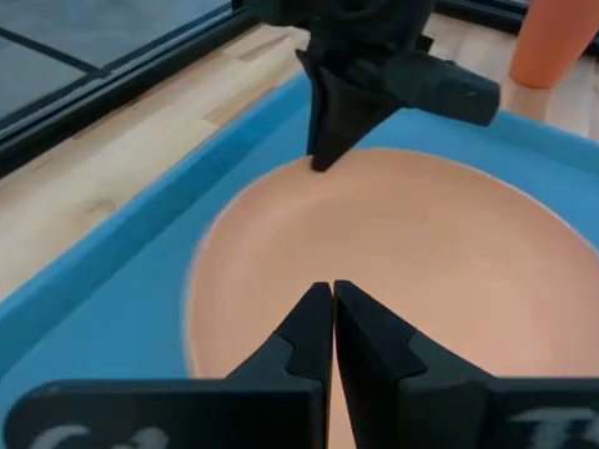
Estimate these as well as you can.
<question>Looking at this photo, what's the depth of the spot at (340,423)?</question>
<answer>The spot at (340,423) lies at roughly 184mm from the camera.</answer>
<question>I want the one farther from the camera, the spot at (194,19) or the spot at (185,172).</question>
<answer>Of the spot at (194,19) and the spot at (185,172), the more distant from the viewpoint is the spot at (194,19).</answer>
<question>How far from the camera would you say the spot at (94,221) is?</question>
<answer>The depth of the spot at (94,221) is 278mm.</answer>
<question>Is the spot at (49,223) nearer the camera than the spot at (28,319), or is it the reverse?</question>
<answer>Between the spot at (28,319) and the spot at (49,223), the nearer to the camera turns out to be the spot at (28,319).</answer>
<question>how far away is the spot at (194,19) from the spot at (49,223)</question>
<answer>distance from the spot at (49,223) to the spot at (194,19) is roughly 2405mm</answer>
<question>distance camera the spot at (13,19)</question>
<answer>From the lens, the spot at (13,19) is about 2171mm away.</answer>
